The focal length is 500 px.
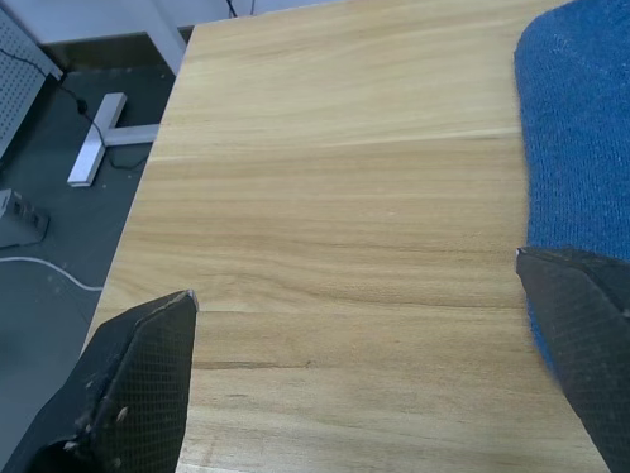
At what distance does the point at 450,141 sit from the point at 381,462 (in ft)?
0.47

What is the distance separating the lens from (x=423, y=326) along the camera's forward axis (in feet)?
0.59

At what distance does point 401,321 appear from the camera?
7.26 inches

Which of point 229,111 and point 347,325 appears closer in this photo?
point 347,325

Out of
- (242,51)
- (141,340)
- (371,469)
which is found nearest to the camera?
(141,340)

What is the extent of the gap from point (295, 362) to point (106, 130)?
1.26 metres

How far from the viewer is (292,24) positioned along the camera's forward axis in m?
0.32

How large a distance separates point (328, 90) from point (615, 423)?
0.23 metres

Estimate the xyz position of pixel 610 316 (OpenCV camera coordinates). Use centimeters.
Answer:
(4.3, 1.2, 7.0)

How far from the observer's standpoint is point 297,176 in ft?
0.80

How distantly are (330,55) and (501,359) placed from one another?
0.20 metres

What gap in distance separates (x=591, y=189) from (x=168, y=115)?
232mm

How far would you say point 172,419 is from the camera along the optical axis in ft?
0.27

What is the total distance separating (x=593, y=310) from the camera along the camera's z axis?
2.92 inches

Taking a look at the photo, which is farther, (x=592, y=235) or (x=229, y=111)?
(x=229, y=111)

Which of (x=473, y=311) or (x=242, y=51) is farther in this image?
(x=242, y=51)

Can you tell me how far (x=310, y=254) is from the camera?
21.6 centimetres

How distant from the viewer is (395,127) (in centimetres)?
24.3

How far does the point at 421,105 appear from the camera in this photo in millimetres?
246

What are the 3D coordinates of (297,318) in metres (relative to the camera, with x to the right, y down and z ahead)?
(-0.007, 0.033, 0.200)

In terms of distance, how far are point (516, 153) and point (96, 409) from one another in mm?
199

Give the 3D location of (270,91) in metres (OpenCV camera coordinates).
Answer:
(-0.025, -0.082, 0.288)

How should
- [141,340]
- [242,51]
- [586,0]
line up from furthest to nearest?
[242,51] > [586,0] > [141,340]
